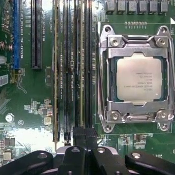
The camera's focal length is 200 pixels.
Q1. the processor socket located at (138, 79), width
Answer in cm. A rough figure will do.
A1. Just about 4 cm.

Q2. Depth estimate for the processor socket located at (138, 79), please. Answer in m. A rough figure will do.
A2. The depth is 0.19 m.

